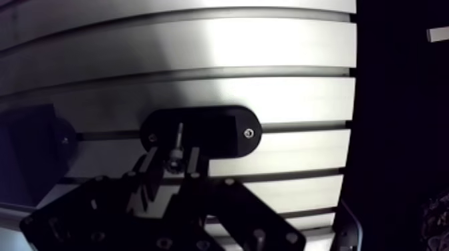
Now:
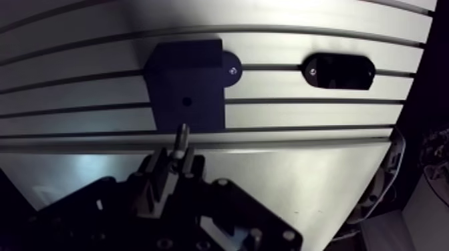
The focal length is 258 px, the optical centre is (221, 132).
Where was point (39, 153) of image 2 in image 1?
out of view
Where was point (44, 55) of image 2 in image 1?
out of view
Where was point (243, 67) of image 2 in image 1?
[82, 138]
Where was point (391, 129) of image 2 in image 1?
[333, 213]
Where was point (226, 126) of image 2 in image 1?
hidden
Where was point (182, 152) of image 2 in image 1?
moved
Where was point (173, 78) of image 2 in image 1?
out of view
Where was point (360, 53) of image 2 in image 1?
[234, 101]
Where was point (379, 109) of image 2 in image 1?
[300, 187]
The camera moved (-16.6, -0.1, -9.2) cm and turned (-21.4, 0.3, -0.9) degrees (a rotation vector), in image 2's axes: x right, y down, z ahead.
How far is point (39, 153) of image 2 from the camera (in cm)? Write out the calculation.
In image 1: out of view, so can't triangulate
Estimated depth ≈ 38.0 cm
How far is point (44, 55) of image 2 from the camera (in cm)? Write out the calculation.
In image 1: out of view, so can't triangulate
Estimated depth ≈ 27.3 cm
